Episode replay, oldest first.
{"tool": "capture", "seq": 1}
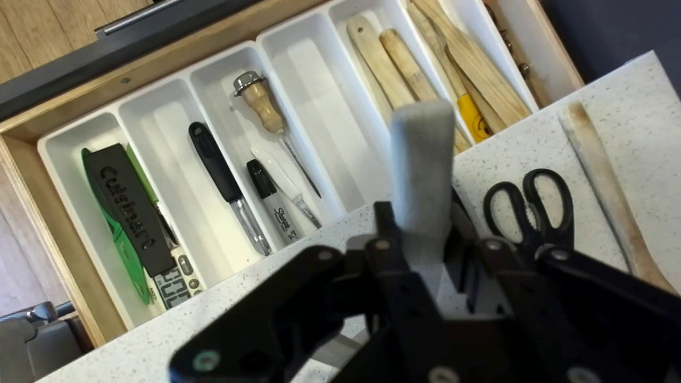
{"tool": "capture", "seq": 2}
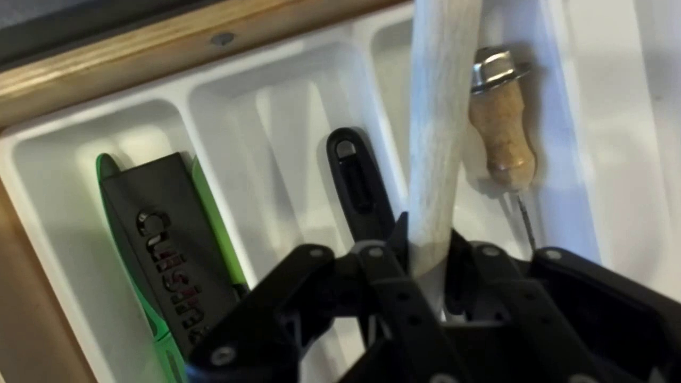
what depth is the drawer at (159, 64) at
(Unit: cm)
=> Estimated at 16.4 cm.
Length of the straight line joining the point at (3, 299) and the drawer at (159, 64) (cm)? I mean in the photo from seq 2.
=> Around 13.3 cm.
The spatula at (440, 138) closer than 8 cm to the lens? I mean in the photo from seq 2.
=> No.
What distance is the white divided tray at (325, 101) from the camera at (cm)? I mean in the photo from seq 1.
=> Estimated at 52.6 cm.
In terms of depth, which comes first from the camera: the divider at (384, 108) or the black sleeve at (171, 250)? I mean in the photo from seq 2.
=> Going with the divider.
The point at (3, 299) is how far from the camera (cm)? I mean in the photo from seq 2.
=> Estimated at 18.2 cm.
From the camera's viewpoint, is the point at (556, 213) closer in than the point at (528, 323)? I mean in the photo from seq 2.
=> No.
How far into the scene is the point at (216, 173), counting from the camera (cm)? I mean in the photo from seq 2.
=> Somewhere near 19.8 cm.
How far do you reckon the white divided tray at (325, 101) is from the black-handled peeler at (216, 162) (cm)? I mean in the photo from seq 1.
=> It's about 16.4 cm.
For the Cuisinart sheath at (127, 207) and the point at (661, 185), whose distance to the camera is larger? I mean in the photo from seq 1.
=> the Cuisinart sheath at (127, 207)
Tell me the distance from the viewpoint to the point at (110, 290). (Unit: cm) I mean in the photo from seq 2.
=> That's 22.7 cm.
